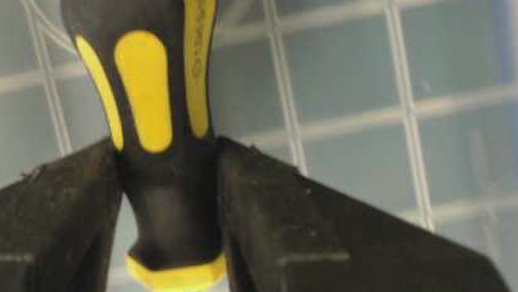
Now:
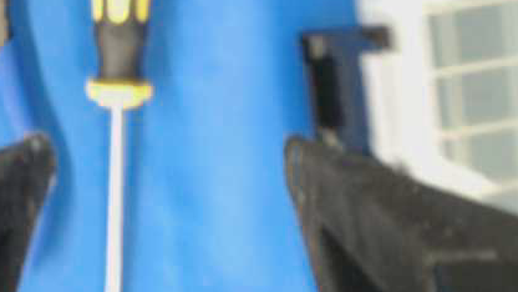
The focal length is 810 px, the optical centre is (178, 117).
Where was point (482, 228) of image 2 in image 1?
on the gripper
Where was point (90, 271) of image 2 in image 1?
out of view
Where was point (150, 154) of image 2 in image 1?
out of view
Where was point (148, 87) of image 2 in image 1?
out of view
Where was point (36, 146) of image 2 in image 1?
moved
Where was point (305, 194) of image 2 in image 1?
on the gripper
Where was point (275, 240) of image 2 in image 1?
out of view
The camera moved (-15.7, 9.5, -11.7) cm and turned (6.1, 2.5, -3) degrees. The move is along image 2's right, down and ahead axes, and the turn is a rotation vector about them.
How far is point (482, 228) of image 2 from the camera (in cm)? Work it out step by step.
Same point in image 1: it moves with the camera, so can't triangulate
Estimated depth: about 9.8 cm
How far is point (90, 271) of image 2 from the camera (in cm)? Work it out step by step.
Same point in image 1: out of view, so can't triangulate
Estimated depth: about 31.7 cm
